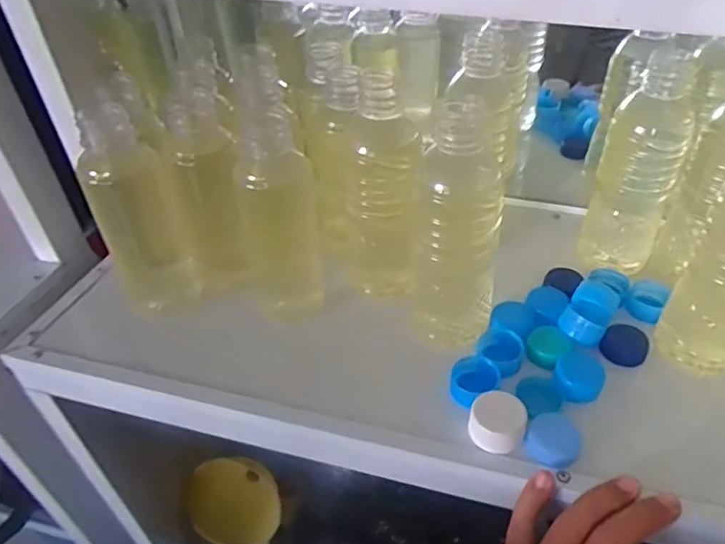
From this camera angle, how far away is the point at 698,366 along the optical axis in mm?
365

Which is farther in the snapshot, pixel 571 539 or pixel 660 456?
pixel 660 456

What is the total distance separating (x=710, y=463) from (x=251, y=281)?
34.0cm

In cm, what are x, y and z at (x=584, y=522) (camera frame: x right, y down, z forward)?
(12.0, 13.5, 28.6)

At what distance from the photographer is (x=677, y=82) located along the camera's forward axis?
36.6cm

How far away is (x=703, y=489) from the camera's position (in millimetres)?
303

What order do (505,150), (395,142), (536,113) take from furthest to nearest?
(536,113), (505,150), (395,142)

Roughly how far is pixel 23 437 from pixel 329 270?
0.935 ft

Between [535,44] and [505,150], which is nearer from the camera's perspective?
[505,150]

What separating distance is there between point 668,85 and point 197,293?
1.213ft

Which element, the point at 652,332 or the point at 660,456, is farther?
the point at 652,332

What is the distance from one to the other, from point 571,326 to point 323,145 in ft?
0.72

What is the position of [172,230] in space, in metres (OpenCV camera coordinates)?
(-0.136, -0.030, 0.411)

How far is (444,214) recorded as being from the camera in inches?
13.23

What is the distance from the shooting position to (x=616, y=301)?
1.291ft

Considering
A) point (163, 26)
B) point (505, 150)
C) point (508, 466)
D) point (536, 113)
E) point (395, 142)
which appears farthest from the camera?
point (536, 113)

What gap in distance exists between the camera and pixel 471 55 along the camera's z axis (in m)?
0.41

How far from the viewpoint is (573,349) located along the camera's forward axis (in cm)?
36.8

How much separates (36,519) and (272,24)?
0.59 m

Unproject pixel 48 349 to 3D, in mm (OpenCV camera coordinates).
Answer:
(-217, 54, 399)

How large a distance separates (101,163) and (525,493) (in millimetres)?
322

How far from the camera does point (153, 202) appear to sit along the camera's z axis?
0.38m

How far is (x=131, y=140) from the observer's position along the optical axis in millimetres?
352
